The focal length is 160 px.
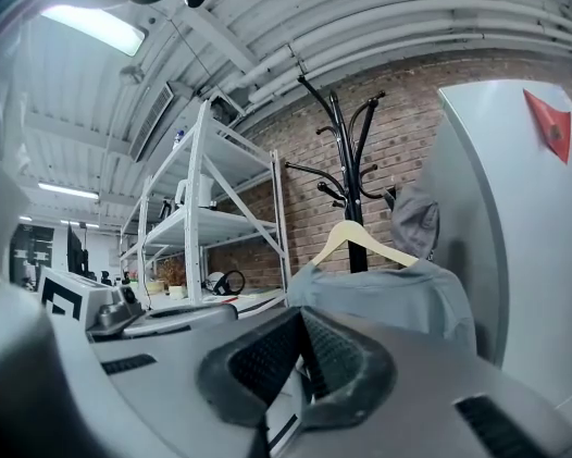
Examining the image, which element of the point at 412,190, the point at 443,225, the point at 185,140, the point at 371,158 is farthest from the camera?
the point at 371,158

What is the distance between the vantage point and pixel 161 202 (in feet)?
4.62

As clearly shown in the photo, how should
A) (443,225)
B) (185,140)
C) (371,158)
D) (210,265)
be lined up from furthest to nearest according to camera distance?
(210,265) > (371,158) > (185,140) > (443,225)

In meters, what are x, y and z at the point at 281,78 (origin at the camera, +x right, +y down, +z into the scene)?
(-0.058, -1.114, 0.973)

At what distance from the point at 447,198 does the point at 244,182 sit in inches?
50.48

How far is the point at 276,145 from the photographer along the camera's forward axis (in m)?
1.26

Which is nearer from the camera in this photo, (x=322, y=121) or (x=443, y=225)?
(x=443, y=225)

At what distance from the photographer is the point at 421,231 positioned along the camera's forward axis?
30.0 cm

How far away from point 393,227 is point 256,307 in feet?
2.39

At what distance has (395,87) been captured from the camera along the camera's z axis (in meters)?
0.76

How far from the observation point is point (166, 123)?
4.333ft

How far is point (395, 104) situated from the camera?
0.77 meters

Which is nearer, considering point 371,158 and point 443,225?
point 443,225

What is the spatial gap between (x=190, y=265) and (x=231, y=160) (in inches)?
29.19

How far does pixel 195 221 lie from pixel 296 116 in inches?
45.50

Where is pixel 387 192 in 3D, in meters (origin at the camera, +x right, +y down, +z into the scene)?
(0.260, -0.096, 0.371)

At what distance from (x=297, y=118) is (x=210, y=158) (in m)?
0.76

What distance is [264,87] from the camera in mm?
1046

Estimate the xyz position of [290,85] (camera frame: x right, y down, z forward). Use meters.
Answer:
(0.017, -1.095, 1.019)

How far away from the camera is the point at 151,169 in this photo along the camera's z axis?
6.116 ft

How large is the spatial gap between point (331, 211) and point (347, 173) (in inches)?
21.63

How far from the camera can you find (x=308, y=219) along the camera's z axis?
1.05 metres

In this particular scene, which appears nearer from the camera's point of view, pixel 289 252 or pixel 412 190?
pixel 412 190
